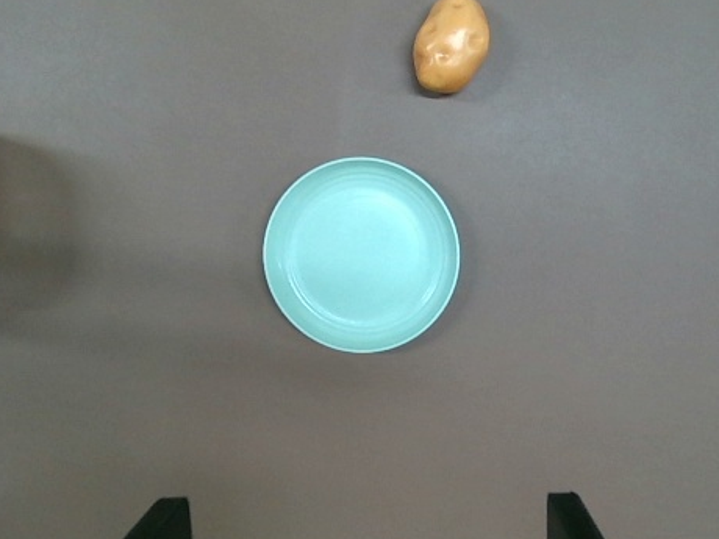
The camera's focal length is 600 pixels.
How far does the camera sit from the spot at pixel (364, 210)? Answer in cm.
Roughly 61.6 cm
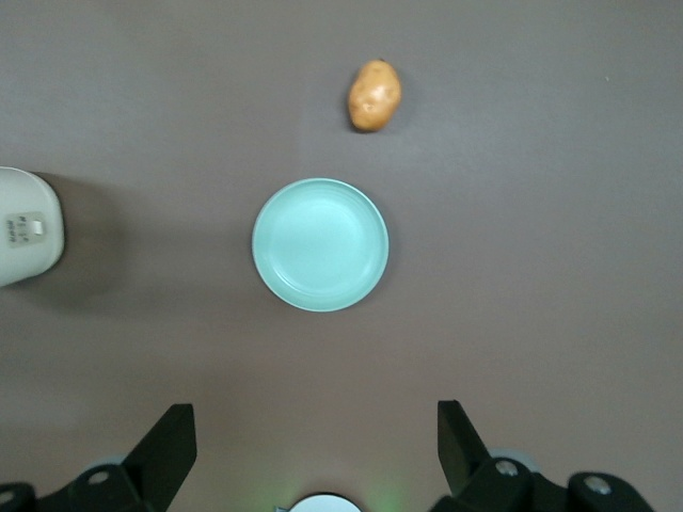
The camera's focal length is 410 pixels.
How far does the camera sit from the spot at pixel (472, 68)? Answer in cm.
Roughly 57.9 cm
